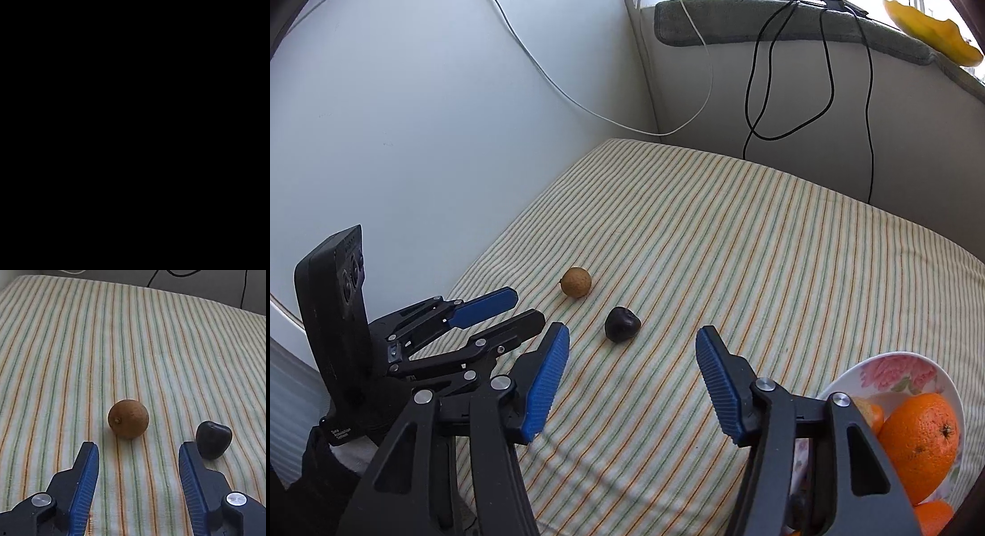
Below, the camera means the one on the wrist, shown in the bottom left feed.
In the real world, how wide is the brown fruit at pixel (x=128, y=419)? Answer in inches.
1.0

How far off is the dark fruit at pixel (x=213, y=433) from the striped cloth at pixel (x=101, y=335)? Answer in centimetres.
13.7

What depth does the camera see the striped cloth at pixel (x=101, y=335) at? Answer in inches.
9.6

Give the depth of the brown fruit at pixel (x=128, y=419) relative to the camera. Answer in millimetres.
163

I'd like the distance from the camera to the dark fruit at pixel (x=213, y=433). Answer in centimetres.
16.7

